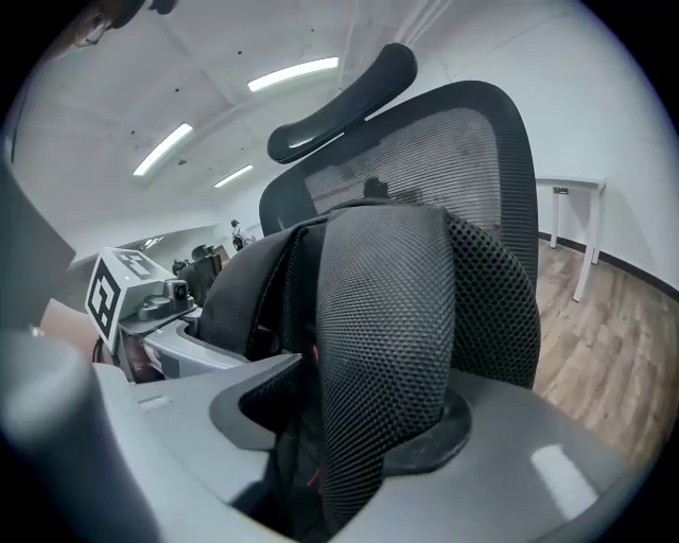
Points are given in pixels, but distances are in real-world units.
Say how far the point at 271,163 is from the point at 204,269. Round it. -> 411 cm
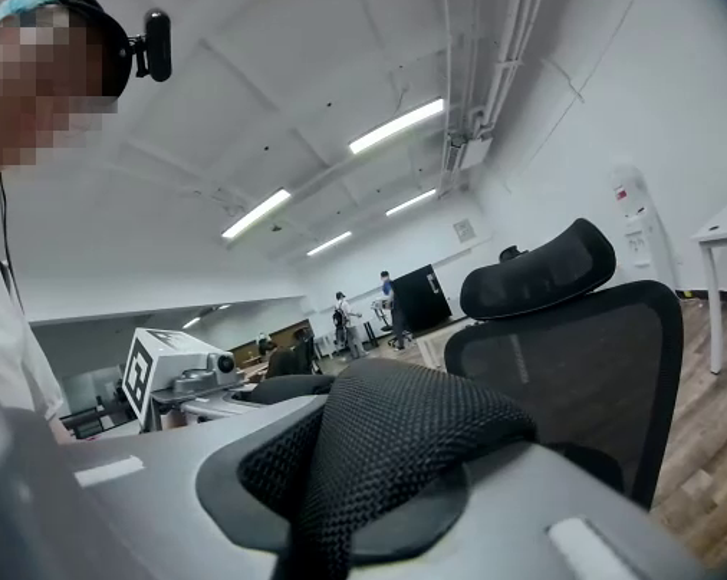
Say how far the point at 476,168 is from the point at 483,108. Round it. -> 224 cm
